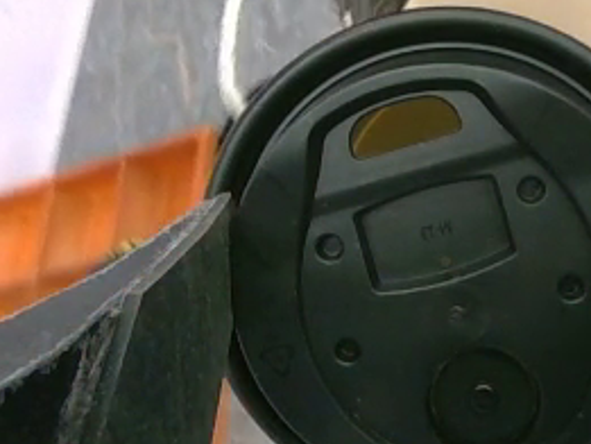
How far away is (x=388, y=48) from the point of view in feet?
0.49

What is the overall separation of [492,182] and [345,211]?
0.02 metres

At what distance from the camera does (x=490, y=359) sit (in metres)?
0.14

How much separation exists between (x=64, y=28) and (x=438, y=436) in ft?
2.86

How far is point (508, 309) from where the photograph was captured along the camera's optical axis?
5.56 inches

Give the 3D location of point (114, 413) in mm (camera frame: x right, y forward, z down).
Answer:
(-18, 99, 19)

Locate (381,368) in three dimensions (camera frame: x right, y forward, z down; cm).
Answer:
(1.4, 14.7, 2.3)

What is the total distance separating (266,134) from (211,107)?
63.8 centimetres

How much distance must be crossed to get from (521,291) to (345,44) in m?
0.05

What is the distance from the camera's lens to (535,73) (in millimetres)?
142

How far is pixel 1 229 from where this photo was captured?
85.1cm

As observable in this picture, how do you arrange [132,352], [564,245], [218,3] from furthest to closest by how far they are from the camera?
[218,3] > [564,245] > [132,352]

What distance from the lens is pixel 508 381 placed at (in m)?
0.14

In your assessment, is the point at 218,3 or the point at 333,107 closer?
the point at 333,107

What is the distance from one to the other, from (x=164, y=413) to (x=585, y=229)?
0.07m

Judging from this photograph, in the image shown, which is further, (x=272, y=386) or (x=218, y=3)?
(x=218, y=3)

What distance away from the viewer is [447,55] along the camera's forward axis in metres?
0.14

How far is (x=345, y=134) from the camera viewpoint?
5.78 inches

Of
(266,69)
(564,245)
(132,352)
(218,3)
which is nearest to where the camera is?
(132,352)

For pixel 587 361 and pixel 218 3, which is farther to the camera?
pixel 218 3

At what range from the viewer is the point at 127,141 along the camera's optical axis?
841 millimetres

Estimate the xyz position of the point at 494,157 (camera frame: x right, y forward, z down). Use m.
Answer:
(0.032, 0.140, -0.010)

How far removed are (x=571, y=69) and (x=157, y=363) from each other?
8.0cm
